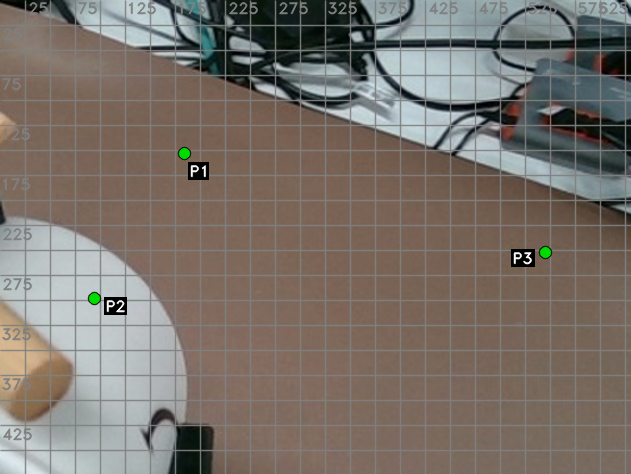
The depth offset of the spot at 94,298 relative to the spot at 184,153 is -354 mm.
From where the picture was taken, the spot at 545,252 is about 528 mm away.
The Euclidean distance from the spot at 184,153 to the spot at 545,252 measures 263 mm.
